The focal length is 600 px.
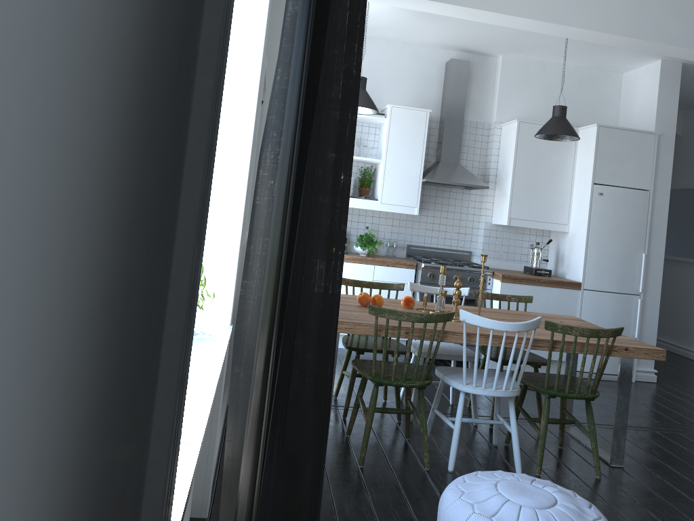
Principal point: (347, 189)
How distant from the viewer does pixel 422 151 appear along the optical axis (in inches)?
230

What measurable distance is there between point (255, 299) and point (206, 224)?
289mm

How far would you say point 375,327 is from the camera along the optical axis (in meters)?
3.07

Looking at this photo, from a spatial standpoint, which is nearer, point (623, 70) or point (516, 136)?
point (516, 136)

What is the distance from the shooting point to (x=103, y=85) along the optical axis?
1.22 feet

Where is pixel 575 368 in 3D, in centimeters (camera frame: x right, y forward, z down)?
(155, 405, 122)

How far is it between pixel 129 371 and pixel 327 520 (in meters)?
2.26

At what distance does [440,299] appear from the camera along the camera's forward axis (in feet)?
12.1

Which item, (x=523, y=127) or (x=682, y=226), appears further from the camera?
(x=682, y=226)

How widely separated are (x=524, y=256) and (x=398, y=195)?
1538mm

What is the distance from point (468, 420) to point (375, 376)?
0.65 m

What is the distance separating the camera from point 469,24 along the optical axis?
5.42 meters

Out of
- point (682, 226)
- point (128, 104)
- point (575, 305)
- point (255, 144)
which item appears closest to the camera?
point (128, 104)

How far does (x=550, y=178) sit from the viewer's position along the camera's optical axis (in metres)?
5.87

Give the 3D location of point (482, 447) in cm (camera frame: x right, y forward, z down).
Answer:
(80, 351, 151)

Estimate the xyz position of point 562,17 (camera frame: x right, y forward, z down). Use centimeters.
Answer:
(147, 408, -118)

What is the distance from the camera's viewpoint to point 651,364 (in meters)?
5.71

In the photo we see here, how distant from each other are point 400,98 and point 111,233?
592 centimetres

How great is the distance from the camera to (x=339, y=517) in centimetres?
252

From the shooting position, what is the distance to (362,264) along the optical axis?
5.62 meters

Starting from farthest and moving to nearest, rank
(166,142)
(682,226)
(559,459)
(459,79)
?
(682,226) → (459,79) → (559,459) → (166,142)

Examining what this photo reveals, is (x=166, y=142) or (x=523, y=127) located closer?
(x=166, y=142)

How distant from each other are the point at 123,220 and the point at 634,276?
19.5 feet
